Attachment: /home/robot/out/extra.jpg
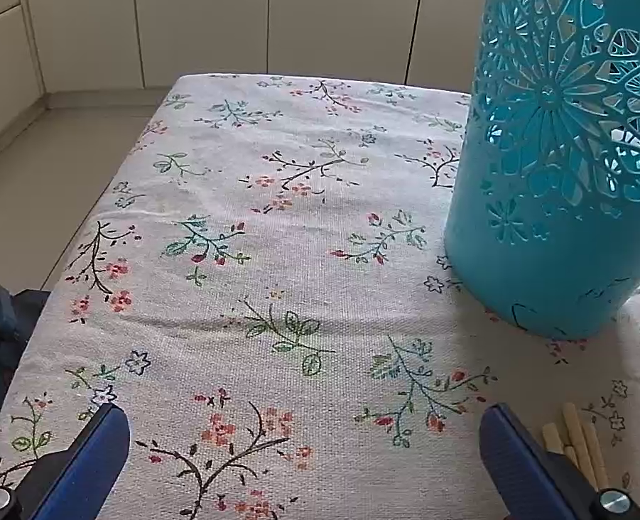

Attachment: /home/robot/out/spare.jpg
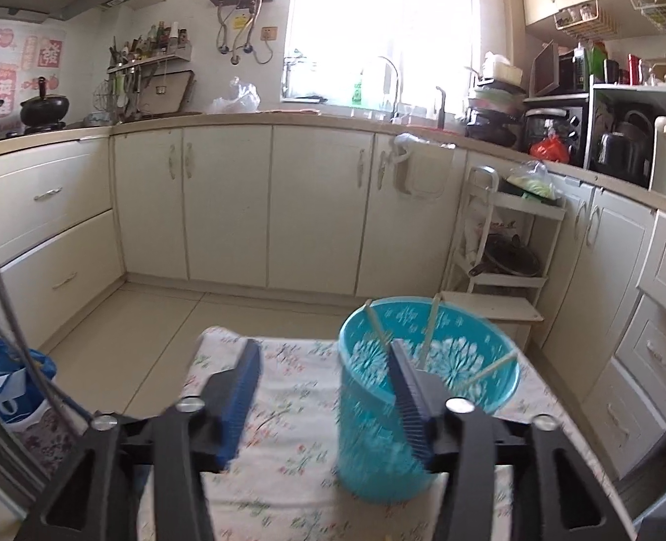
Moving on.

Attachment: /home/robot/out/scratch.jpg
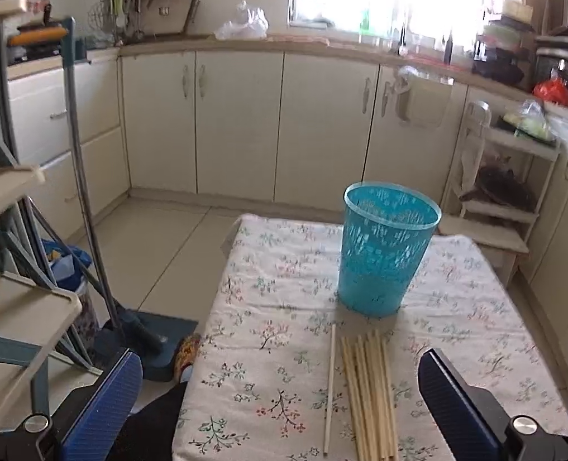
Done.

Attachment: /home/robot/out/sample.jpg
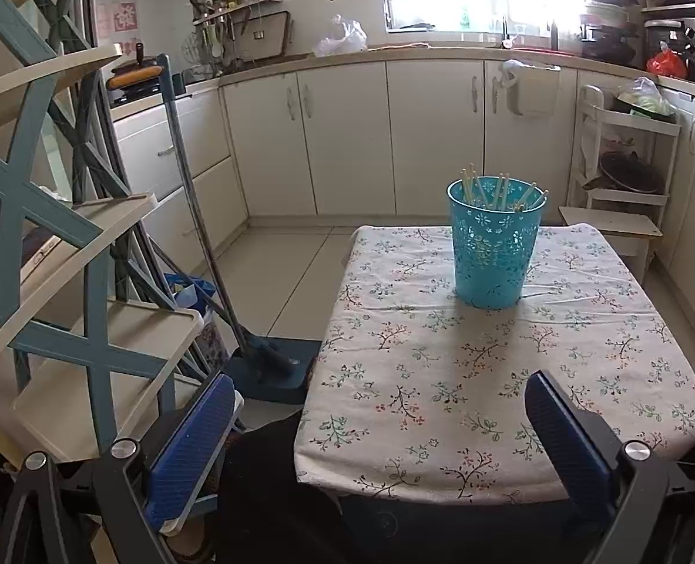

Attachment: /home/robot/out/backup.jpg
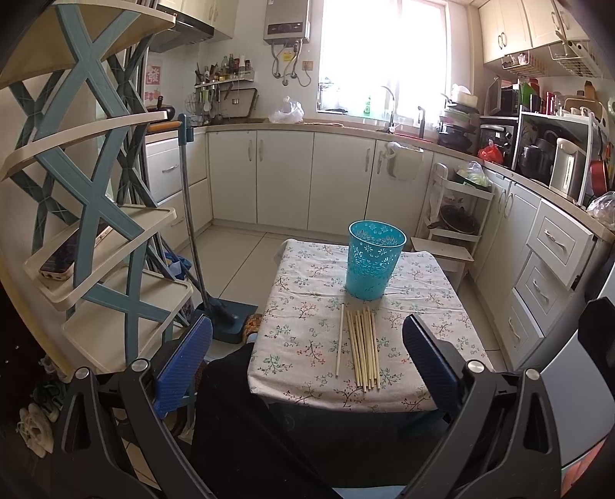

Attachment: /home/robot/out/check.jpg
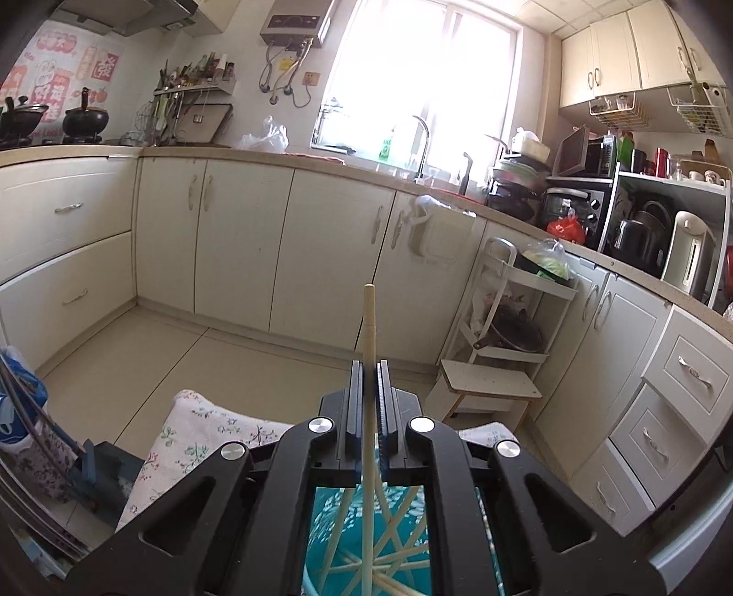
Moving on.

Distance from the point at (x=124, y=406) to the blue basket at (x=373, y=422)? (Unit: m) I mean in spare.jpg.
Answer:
The Euclidean distance from the blue basket at (x=373, y=422) to the point at (x=124, y=406) measures 0.891m.
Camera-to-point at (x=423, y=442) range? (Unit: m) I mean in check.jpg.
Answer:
Measured from the camera, the point at (x=423, y=442) is 0.072m away.
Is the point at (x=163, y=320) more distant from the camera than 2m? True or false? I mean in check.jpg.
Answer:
false
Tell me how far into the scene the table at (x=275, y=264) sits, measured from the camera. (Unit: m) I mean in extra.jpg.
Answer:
As far as I can tell, the table at (x=275, y=264) is 0.190m from the camera.
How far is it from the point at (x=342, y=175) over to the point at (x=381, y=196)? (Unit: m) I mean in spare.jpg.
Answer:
The estimated distance from the point at (x=381, y=196) to the point at (x=342, y=175) is 0.166m.
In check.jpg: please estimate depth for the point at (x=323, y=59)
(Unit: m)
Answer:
The photo places the point at (x=323, y=59) at a depth of 1.143m.
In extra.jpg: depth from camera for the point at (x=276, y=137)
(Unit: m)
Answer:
Looking through the camera, the point at (x=276, y=137) is about 0.268m away.
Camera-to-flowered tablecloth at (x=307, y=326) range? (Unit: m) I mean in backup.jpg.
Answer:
The camera's distance to the flowered tablecloth at (x=307, y=326) comes out to 0.470m.
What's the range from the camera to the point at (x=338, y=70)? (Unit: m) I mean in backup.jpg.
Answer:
The range from the camera to the point at (x=338, y=70) is 1.499m.
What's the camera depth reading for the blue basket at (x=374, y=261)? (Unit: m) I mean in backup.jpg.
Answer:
The z-distance from the camera to the blue basket at (x=374, y=261) is 0.489m.
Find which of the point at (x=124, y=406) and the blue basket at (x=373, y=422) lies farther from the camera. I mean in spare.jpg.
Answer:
When the point at (x=124, y=406) and the blue basket at (x=373, y=422) are compared by camera distance, the farther is the point at (x=124, y=406).
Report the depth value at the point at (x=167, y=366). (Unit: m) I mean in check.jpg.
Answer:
As far as I can tell, the point at (x=167, y=366) is 0.864m from the camera.
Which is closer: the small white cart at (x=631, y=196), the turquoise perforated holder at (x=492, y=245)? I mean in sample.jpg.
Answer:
In the comparison between the small white cart at (x=631, y=196) and the turquoise perforated holder at (x=492, y=245), the closer to the camera is the turquoise perforated holder.
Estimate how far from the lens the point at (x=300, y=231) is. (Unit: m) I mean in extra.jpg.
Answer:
Measured from the camera, the point at (x=300, y=231) is 0.207m away.
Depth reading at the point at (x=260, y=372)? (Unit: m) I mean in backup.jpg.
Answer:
The point at (x=260, y=372) sits 0.361m from the camera.
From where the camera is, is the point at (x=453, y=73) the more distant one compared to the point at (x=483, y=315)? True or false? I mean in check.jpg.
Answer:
true
